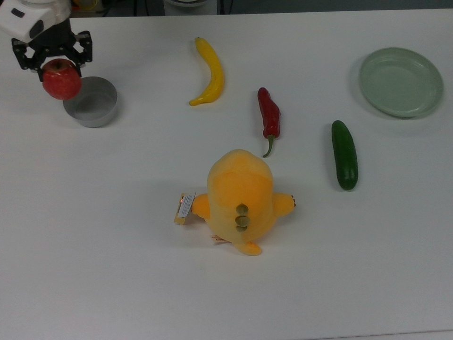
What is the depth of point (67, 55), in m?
0.81
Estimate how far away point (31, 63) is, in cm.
81.2
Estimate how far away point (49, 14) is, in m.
0.68
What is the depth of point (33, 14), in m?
0.66
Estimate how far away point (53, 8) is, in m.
0.68
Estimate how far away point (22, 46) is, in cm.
77.1
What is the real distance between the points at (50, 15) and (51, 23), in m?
0.02
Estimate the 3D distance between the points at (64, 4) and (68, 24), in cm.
5.5
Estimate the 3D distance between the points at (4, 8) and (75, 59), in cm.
18.0
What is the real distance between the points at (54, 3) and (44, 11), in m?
0.02
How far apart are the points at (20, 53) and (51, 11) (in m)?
0.14
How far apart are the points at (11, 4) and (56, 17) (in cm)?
6.8
